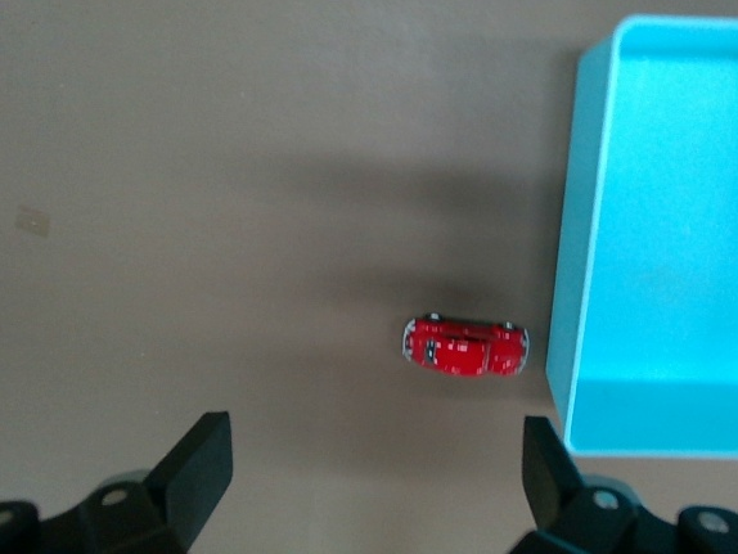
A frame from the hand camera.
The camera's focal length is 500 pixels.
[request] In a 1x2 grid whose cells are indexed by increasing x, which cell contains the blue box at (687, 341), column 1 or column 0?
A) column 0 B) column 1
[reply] B
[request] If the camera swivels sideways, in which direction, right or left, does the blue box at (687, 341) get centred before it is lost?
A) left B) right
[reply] B
